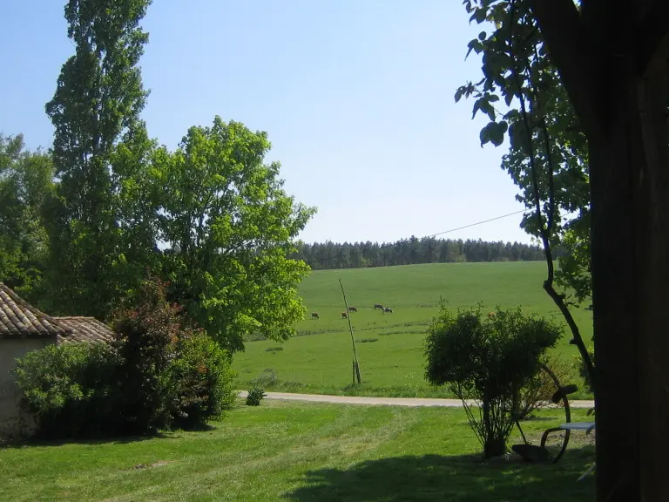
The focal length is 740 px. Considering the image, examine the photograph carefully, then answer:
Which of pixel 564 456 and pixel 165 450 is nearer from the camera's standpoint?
pixel 564 456

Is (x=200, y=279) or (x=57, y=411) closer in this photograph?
(x=57, y=411)

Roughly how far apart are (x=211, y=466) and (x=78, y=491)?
3.28 meters

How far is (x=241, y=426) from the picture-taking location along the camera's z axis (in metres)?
25.2

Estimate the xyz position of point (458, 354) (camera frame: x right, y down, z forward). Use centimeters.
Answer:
(230, 192, 1369)

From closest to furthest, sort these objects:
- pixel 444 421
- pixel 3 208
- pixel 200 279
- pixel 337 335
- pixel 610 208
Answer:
pixel 610 208 < pixel 444 421 < pixel 200 279 < pixel 3 208 < pixel 337 335

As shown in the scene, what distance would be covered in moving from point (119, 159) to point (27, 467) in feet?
79.5

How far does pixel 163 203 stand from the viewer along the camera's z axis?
3732 cm

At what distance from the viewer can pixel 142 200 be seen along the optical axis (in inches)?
1479

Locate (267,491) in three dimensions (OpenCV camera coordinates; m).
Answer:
(-0.98, 3.55, 11.03)

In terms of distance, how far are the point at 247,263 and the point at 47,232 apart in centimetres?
1166

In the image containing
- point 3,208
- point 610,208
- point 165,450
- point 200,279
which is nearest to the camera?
point 610,208

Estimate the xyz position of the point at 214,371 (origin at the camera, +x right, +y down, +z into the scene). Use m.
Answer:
(-4.15, 4.19, 26.05)

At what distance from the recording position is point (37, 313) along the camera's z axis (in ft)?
77.9

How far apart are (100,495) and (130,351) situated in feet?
36.4

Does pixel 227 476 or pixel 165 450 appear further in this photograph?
pixel 165 450

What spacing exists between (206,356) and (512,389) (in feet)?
47.3

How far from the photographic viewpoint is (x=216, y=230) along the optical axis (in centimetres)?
3606

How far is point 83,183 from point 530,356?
3045cm

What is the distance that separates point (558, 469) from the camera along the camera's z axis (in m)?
12.2

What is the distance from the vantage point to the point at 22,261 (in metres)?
54.2

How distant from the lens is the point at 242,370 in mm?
59314

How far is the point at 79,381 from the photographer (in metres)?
22.2
